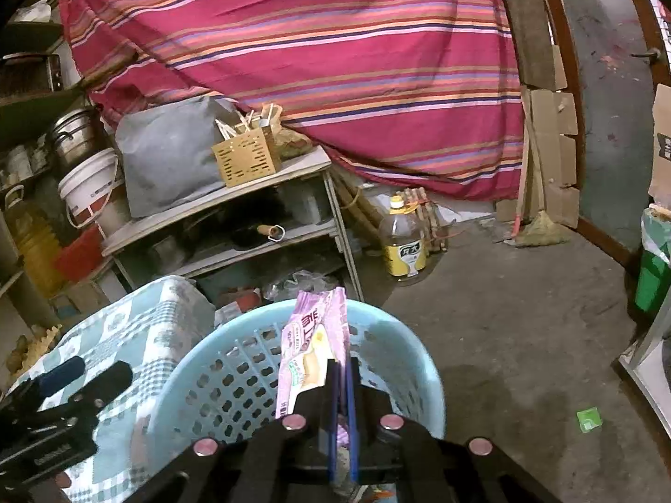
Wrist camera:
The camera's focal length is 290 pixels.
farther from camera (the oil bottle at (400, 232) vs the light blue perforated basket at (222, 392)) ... the oil bottle
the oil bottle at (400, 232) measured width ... 15.6 centimeters
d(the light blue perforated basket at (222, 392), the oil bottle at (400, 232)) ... 84.9 centimeters
